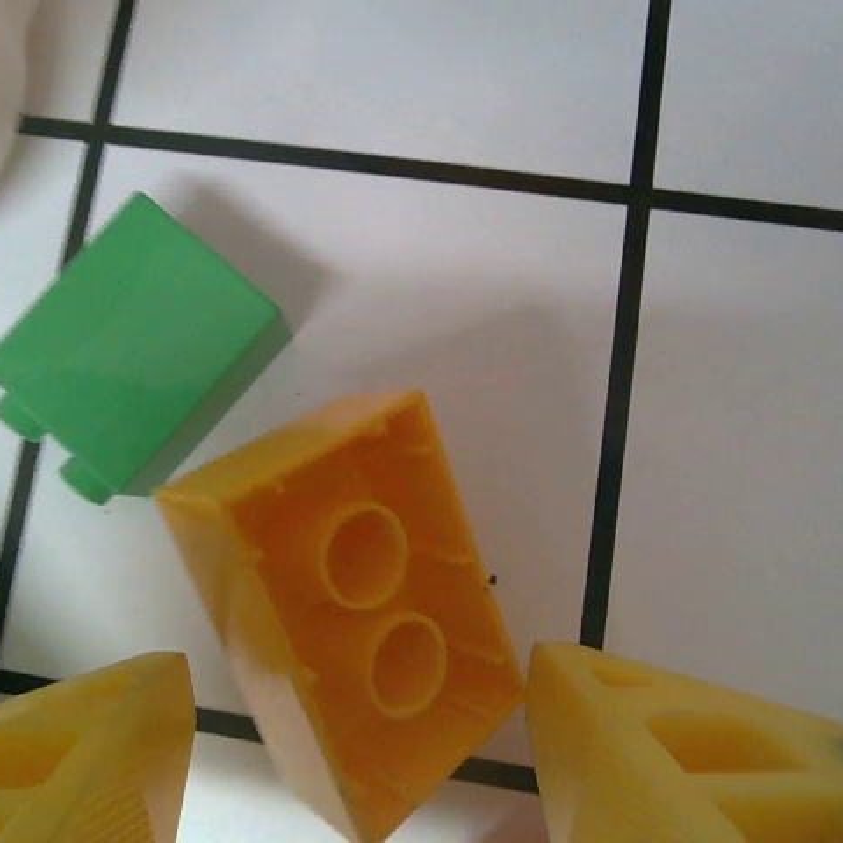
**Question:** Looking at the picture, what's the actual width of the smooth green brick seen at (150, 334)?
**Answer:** Roughly 4 centimetres.

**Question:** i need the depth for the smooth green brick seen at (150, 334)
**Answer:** 11 centimetres or so.

